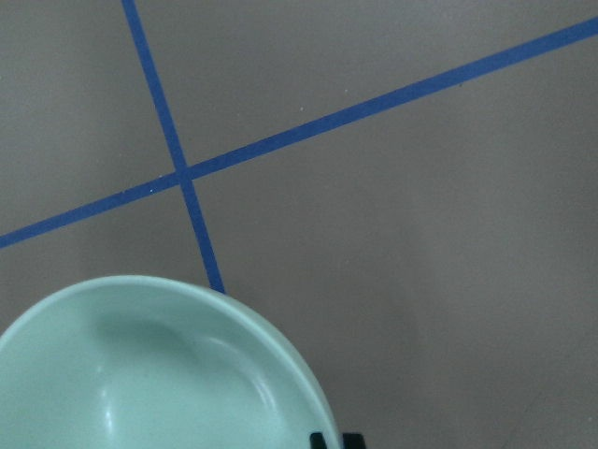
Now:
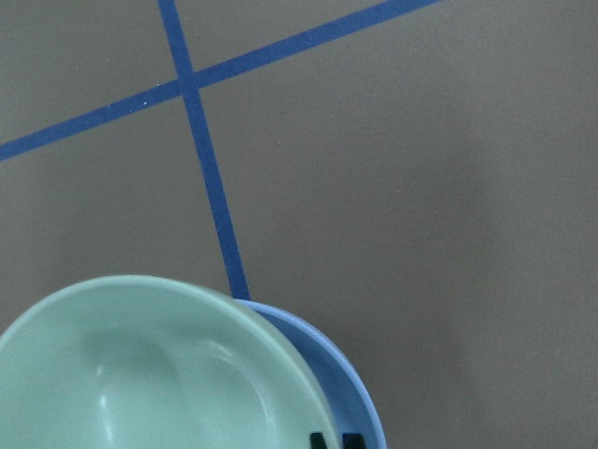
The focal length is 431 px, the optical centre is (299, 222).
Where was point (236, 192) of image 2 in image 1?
[225, 262]
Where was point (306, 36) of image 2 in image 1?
[274, 139]
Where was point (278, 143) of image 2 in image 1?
[256, 224]
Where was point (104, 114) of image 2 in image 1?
[119, 199]
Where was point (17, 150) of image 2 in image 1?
[51, 226]
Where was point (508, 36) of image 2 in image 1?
[430, 142]
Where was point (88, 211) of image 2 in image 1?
[110, 276]
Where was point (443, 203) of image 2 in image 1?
[382, 272]
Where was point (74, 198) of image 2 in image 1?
[99, 266]
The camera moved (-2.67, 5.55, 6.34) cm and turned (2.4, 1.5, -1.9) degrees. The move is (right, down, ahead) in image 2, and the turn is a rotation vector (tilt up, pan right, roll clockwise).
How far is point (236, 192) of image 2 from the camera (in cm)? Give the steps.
Same point in image 1: (225, 262)
Lens distortion: small
With the camera's turn undone = (225, 262) rotated by (-2.4, -1.5, 1.9) degrees = (211, 278)
Parallax in y = 278 - 192 = 86 px
Pixels from centre = 278 - 222 = 56 px
Depth = (focal length · move down - pixels from centre · move ahead) / parallax = (431 · 5.55 - 56 · 6.34) / 86 = (2392.05 - 355.04) / 86 = 2037.01 / 86 = 23.7 cm
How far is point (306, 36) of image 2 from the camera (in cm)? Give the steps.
Same point in image 1: (274, 139)
Lens distortion: small
With the camera's turn undone = (274, 139) rotated by (-2.4, -1.5, 1.9) degrees = (265, 156)
Parallax in y = 156 - 36 = 120 px
Pixels from centre = 156 - 222 = -66 px
Depth = (focal length · move down - pixels from centre · move ahead) / parallax = (431 · 5.55 - (-66) · 6.34) / 120 = (2392.05 - (-418.44)) / 120 = 2810.49 / 120 = 23.4 cm
